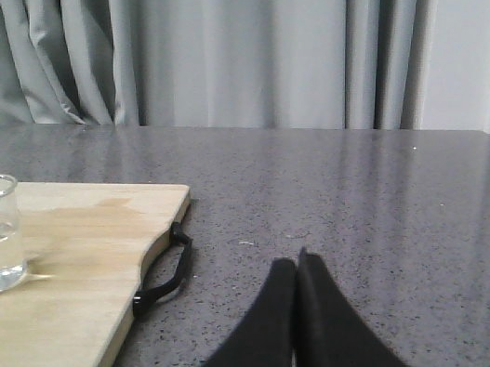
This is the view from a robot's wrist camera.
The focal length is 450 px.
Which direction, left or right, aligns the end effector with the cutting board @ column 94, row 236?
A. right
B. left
B
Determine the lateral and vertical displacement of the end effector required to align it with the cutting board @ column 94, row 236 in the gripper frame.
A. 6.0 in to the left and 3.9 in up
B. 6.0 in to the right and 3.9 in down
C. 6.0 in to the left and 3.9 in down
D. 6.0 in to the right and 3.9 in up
C
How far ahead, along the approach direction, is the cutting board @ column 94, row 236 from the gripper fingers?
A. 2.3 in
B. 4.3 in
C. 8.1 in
C
